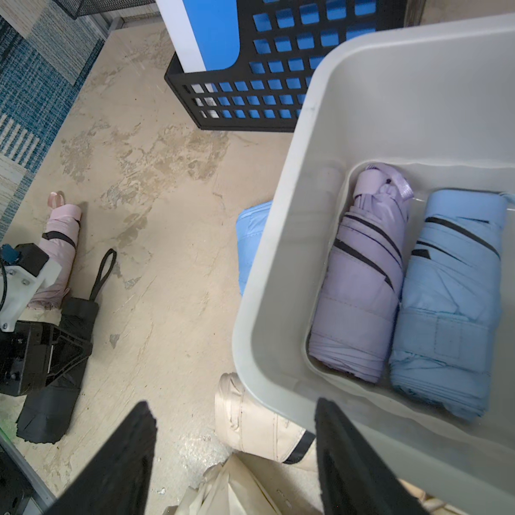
[request] Measure the width of the lilac umbrella from the image.
[reply] Best guess: 59 mm.
[request] Tell me how long the lilac umbrella is, end to end.
[reply] I'd put the lilac umbrella at 163 mm.
[request] When you look at this photo, can you tell me which of the two, the box or the lilac umbrella, is positioned farther away from the camera that took it?
[reply] The lilac umbrella is further away.
[request] distance the box at pixel (273,249) and the lilac umbrella at pixel (361,276)
[reply] About 96 mm, straight-line.
